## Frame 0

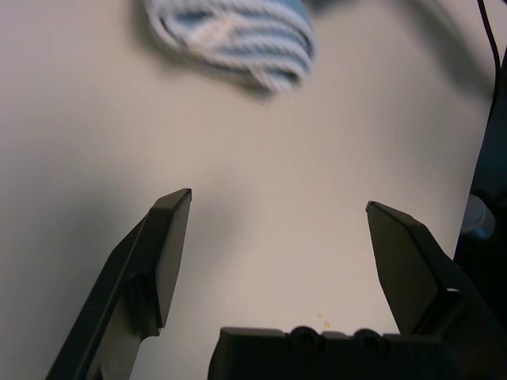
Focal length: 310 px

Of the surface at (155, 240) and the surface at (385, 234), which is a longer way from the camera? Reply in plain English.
The more distant is the surface at (385, 234).
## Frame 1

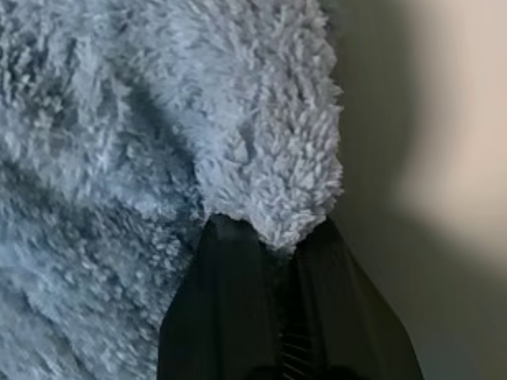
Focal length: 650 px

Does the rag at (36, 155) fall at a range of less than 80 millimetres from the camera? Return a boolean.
False
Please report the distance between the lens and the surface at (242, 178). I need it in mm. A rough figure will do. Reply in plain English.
It's roughly 114 millimetres from the lens.
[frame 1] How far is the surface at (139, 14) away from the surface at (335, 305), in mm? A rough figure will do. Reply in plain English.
That's roughly 66 millimetres.
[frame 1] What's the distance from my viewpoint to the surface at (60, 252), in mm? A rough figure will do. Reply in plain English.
132 millimetres.
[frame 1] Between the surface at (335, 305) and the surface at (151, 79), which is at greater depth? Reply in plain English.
My answer is the surface at (151, 79).
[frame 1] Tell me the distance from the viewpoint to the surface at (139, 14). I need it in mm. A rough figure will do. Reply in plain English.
Approximately 123 millimetres.
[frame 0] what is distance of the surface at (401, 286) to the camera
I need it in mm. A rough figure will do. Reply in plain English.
Roughly 96 millimetres.
